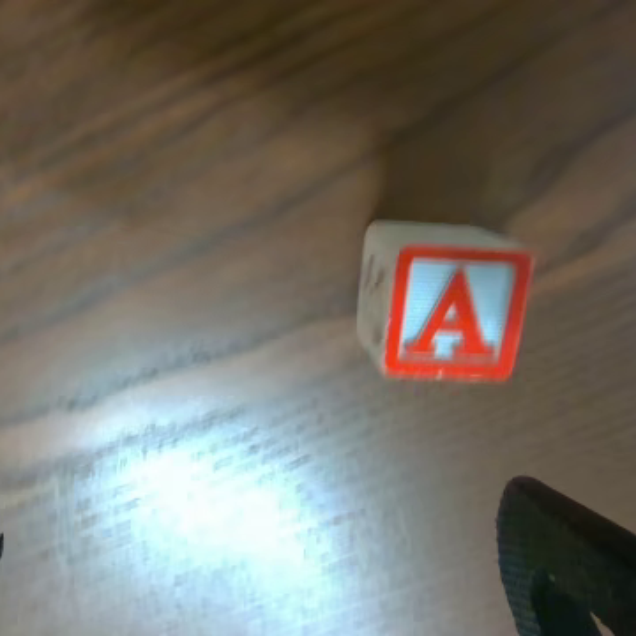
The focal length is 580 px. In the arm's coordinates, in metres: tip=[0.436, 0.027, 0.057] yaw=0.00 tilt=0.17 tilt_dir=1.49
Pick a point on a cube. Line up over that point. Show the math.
Cube: pixel (446, 272)
Where the gripper would land: (236, 376)
Error right in the image ≈ 0.044 m
Error up in the image ≈ 0.036 m
Image right, in the arm's axes = (cos(yaw), sin(yaw)) = (cos(0.00), sin(0.00)) = (1.000, 0.000)
Image up, in the arm's axes = (-sin(yaw), cos(yaw)) = (0.000, 1.000)
Move = error right · image right + error up · image up = 0.044 · (1.000, 0.000) + 0.036 · (0.000, 1.000) = (0.044, 0.036) m
Goal = tip + move = (0.436, 0.027) + (0.044, 0.036) = (0.480, 0.063) m
Distance to move = √(0.044² + 0.036²) = 0.057 m
Lined up already (within 0.02 m)? 0.057 ≥ 0.02, so no
